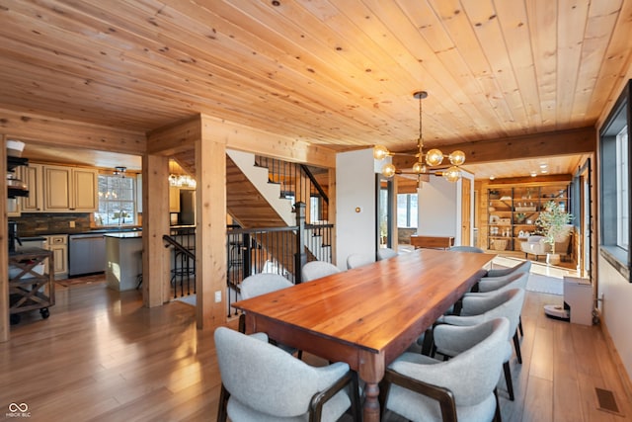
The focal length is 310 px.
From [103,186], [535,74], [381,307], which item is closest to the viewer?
[381,307]

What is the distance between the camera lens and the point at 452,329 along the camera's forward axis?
1674mm

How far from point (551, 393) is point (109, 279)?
6.04m

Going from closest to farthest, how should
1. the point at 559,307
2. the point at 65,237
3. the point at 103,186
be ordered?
1. the point at 559,307
2. the point at 65,237
3. the point at 103,186

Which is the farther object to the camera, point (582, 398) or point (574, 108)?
point (574, 108)

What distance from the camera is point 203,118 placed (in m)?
3.29

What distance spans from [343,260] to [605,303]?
326cm

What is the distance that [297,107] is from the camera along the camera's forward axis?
3.05 metres

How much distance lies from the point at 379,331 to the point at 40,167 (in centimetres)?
705

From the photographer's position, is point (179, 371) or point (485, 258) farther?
point (485, 258)

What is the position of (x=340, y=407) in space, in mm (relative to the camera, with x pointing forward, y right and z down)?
(1365, 108, 875)

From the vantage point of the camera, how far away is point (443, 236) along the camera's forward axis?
7.00 m

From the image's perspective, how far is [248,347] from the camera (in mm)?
1175

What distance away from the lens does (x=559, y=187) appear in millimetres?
9070

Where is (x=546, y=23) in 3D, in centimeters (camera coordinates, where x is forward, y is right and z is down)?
(166, 125, -102)

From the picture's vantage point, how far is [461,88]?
258cm

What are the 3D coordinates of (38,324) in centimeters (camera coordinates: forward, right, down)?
(353, -320, 131)

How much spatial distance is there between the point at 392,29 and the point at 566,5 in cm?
83

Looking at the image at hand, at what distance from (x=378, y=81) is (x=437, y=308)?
5.68ft

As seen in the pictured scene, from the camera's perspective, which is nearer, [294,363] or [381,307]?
[294,363]

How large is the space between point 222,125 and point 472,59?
2539mm

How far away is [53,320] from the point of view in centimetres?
366

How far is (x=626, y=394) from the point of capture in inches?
85.4
